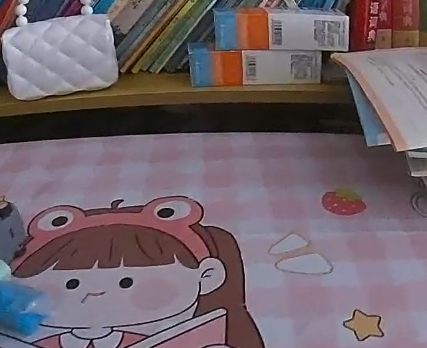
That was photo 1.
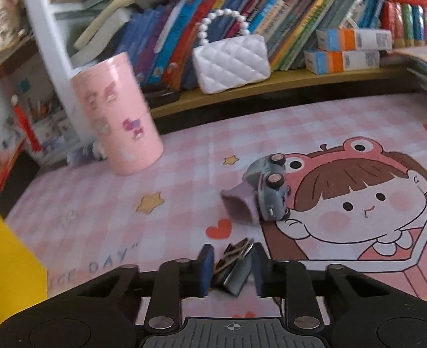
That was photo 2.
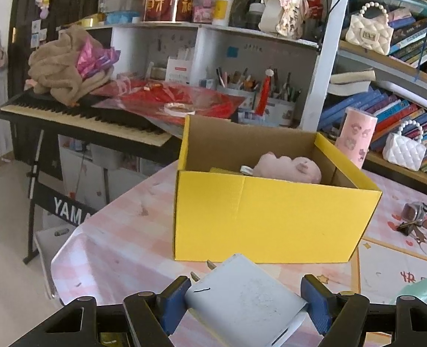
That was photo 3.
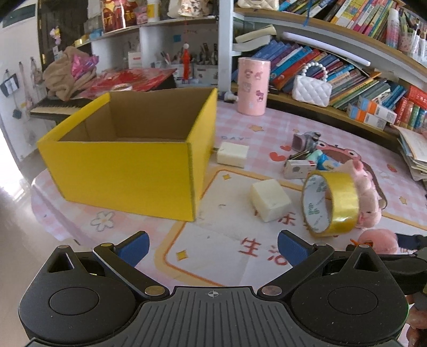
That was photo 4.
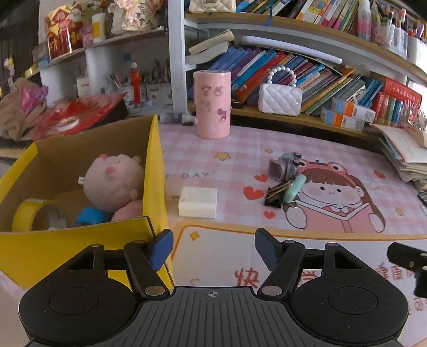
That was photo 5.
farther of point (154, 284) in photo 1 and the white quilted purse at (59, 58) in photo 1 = white quilted purse at (59, 58) in photo 1
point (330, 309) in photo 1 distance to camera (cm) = 29.9
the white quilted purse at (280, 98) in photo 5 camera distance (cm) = 50.0
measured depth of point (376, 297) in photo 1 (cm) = 30.8
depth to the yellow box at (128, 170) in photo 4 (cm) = 21.5
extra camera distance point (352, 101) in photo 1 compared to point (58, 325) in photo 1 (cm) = 25.1
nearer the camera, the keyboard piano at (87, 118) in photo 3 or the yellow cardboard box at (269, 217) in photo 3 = yellow cardboard box
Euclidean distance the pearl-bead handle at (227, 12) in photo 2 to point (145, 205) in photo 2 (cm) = 33.6
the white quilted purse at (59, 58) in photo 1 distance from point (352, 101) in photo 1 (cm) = 32.5
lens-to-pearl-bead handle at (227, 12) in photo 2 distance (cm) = 36.1
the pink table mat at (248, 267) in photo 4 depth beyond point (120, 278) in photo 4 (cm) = 14.9
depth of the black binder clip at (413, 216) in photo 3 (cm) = 45.5
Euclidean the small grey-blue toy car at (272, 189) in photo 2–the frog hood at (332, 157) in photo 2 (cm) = 11.8
